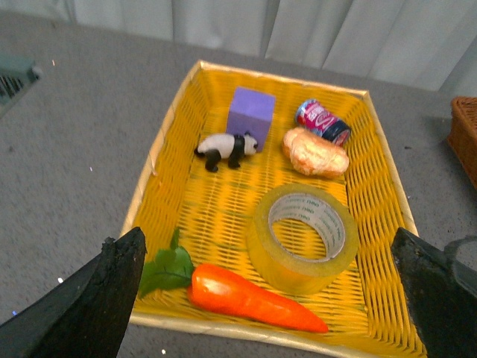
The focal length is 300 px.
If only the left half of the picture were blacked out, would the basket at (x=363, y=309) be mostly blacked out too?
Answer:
no
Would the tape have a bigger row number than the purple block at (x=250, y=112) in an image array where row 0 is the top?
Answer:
yes
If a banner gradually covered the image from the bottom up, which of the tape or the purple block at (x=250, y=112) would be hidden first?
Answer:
the tape
